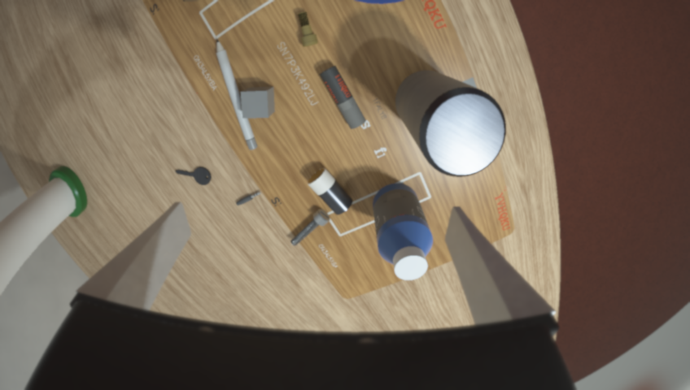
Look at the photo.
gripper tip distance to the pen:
230 millimeters
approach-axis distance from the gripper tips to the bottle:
125 millimeters
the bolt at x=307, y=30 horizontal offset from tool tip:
left: 24 millimeters
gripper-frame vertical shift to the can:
up: 14 millimeters
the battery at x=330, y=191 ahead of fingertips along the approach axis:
186 millimeters
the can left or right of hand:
right
